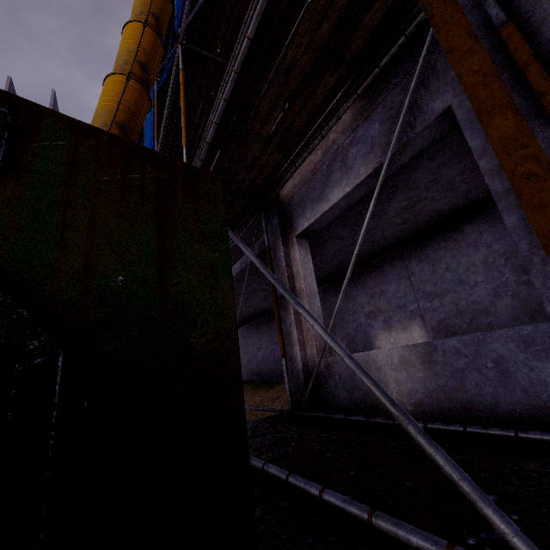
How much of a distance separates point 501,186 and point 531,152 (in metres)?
2.07

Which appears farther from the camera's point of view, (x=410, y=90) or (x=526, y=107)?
(x=410, y=90)

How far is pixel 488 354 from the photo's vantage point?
7.91 ft

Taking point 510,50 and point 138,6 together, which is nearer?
point 510,50

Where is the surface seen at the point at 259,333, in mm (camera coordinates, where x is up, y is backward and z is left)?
(-3193, -14914, 862)

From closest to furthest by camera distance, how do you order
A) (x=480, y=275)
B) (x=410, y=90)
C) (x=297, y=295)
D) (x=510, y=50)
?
(x=510, y=50)
(x=410, y=90)
(x=297, y=295)
(x=480, y=275)

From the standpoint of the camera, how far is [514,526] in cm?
76

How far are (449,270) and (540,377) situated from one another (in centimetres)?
500

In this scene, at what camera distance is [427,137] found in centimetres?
317

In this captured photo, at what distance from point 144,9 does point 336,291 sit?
27.6 feet

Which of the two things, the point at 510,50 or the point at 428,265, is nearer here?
the point at 510,50

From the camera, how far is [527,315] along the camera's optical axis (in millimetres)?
5273

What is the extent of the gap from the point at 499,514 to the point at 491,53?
10.7ft

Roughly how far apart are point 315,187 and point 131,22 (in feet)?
10.4

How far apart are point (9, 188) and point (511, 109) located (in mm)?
1479

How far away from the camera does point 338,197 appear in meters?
4.15

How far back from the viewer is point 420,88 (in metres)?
3.07

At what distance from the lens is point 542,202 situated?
0.75 m

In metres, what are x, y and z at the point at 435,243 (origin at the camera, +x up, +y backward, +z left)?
(0.78, -6.86, -4.00)

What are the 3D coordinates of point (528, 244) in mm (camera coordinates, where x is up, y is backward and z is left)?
(245, -2209, -2033)

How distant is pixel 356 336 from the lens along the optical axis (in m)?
8.95

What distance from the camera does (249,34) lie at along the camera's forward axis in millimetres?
2670

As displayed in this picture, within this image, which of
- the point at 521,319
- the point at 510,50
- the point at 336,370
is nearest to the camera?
the point at 510,50
